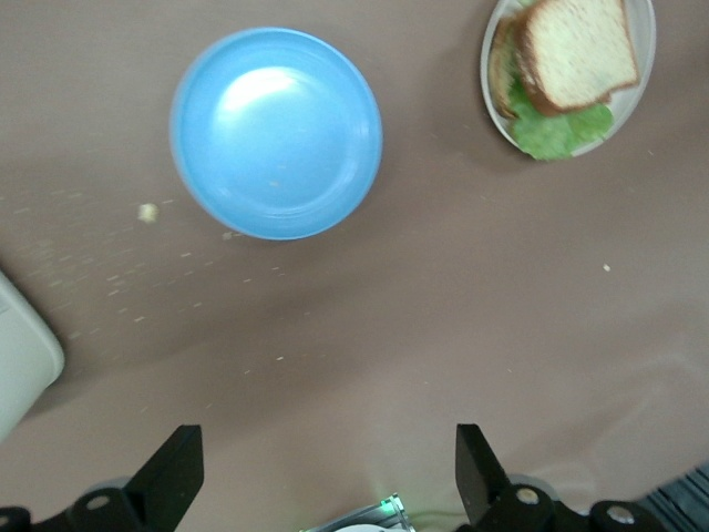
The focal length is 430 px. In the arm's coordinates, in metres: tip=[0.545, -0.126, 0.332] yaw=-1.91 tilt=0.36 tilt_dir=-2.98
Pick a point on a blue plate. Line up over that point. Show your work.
Blue plate: pixel (277, 122)
Going straight down, the gripper lands at: (292, 210)
Gap right in the image ≈ -0.008 m
Gap up in the image ≈ 0.091 m
Image right, in the arm's axes = (cos(yaw), sin(yaw)) = (cos(-1.91), sin(-1.91)) = (-0.333, -0.943)
Image up, in the arm's axes = (-sin(yaw), cos(yaw)) = (0.943, -0.333)
Move = gap right * image right + gap up * image up = -0.008 * (-0.333, -0.943) + 0.091 * (0.943, -0.333) = (0.088, -0.023) m
Target = tip + move = (0.545, -0.126) + (0.088, -0.023) = (0.633, -0.149) m
Distance to move = sqrt(0.088^2 + (-0.023)^2) = 0.091 m
Already lined up (within 0.02 m)? 0.091 >= 0.02, so no
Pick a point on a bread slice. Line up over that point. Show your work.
Bread slice: pixel (574, 47)
Going straight down, the gripper lands at: (292, 210)
Gap right in the image ≈ 0.277 m
Gap up in the image ≈ 0.154 m
Image right, in the arm's axes = (cos(yaw), sin(yaw)) = (cos(-1.91), sin(-1.91)) = (-0.333, -0.943)
Image up, in the arm's axes = (-sin(yaw), cos(yaw)) = (0.943, -0.333)
Move = gap right * image right + gap up * image up = 0.277 * (-0.333, -0.943) + 0.154 * (0.943, -0.333) = (0.053, -0.312) m
Target = tip + move = (0.545, -0.126) + (0.053, -0.312) = (0.598, -0.438) m
Distance to move = sqrt(0.053^2 + (-0.312)^2) = 0.316 m
Already lined up (within 0.02 m)? 0.316 >= 0.02, so no
